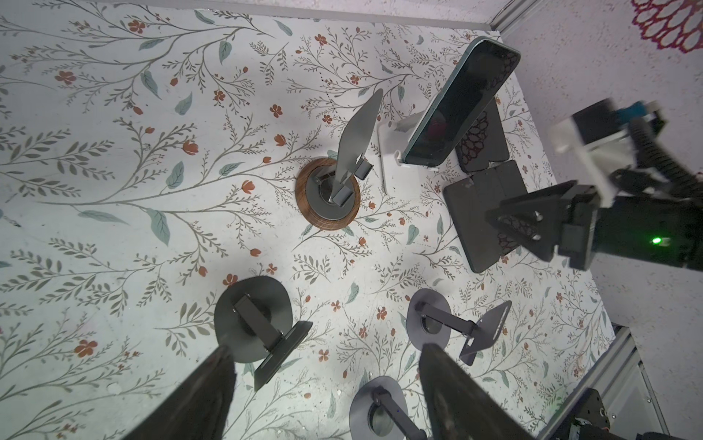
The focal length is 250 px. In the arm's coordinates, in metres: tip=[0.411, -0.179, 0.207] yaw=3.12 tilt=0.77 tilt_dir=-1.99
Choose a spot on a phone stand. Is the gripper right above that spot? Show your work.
Phone stand: at (252, 307)
Spot straight below the gripper: (265, 307)
Error right in the picture: about -0.015 m
Error up in the picture: about 0.003 m
Picture right, in the arm's axes = (cos(yaw), sin(yaw)) = (cos(3.12), sin(3.12)) = (-1.000, 0.022)
Picture up, in the arm's axes = (-sin(yaw), cos(yaw)) = (-0.022, -1.000)
Move = error right * picture right + error up * picture up = -0.015 * (-1.000, 0.022) + 0.003 * (-0.022, -1.000) = (0.015, -0.003) m
Target = tip + move = (0.411, -0.179) + (0.015, -0.003) = (0.426, -0.182) m
Length of the move = sqrt(0.015^2 + (-0.003)^2) = 0.015 m
Lined up (within 0.02 m)? 0.015 < 0.02, so yes
